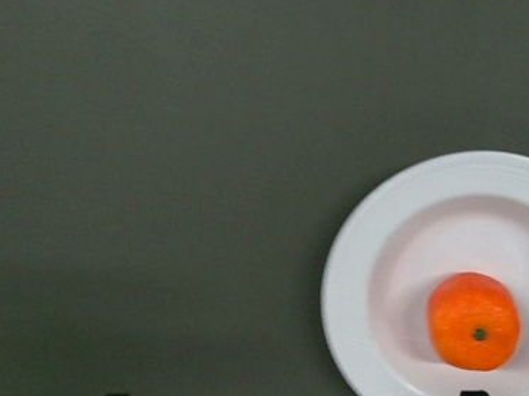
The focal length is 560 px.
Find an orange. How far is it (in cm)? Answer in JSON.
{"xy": [475, 323], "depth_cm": 35.5}
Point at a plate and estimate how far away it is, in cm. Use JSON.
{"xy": [503, 215], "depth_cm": 39.5}
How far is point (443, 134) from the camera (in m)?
0.403
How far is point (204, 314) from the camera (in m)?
0.447
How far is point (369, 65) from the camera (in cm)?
40.0
